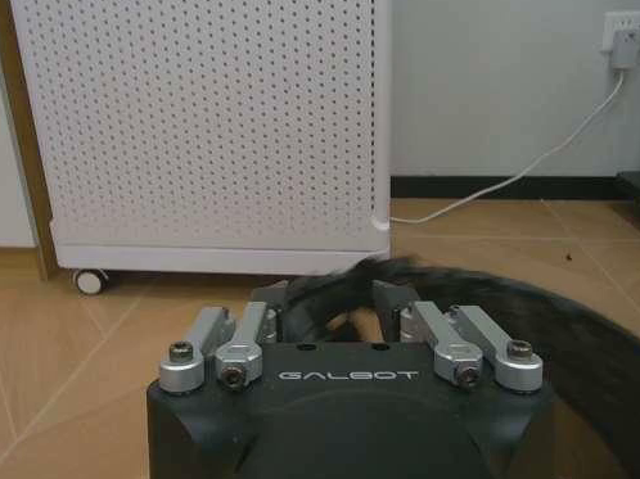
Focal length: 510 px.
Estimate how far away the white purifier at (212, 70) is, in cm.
76.4
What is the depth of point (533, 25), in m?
1.130
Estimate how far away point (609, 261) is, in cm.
94.1
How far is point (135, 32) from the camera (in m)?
0.724
